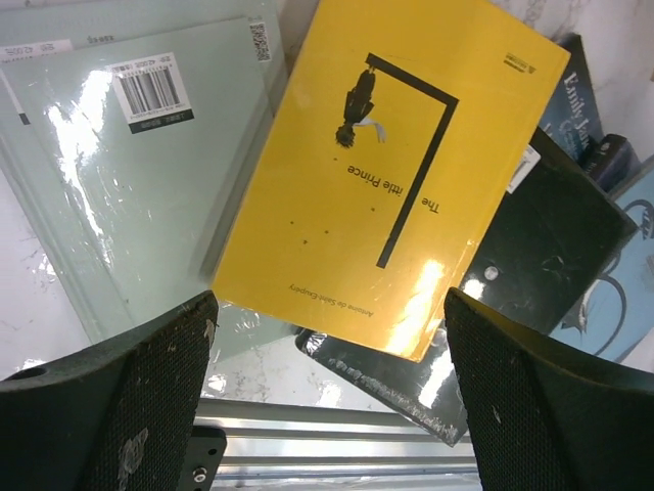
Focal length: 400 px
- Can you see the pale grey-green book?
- Yes.
